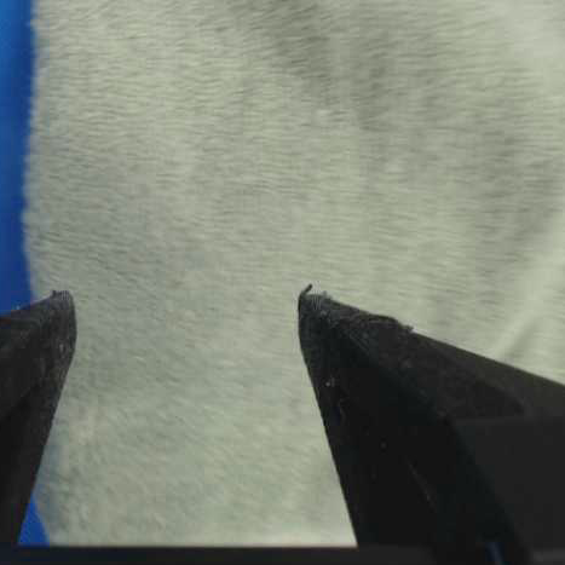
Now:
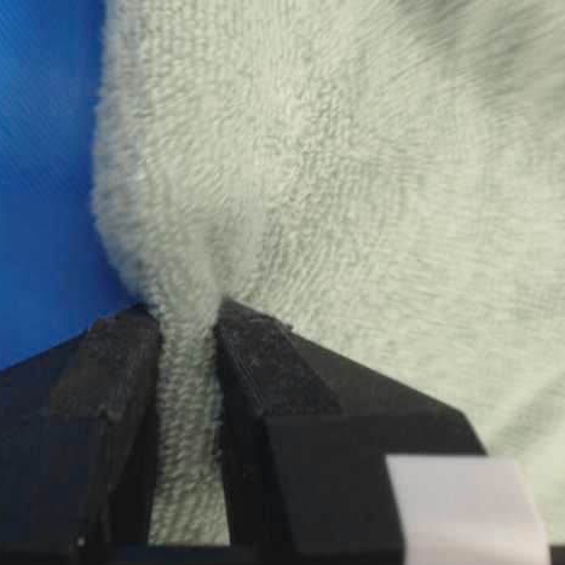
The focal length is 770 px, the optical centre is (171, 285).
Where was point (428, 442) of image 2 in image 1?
on the gripper
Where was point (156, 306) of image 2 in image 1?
moved
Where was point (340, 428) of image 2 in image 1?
on the gripper
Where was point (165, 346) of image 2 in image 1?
moved
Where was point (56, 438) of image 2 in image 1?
on the gripper
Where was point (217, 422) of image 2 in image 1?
moved
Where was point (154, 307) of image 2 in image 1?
moved
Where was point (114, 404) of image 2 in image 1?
on the gripper
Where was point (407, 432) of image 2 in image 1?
on the gripper
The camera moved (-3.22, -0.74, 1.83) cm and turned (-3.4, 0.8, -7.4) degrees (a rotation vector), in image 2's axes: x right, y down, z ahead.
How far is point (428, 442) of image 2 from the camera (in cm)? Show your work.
In image 1: it moves with the camera, so can't triangulate
Depth by eye ~ 8.6 cm
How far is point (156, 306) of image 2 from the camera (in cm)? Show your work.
In image 1: it moved, so can't triangulate
Depth by eye ~ 13.2 cm
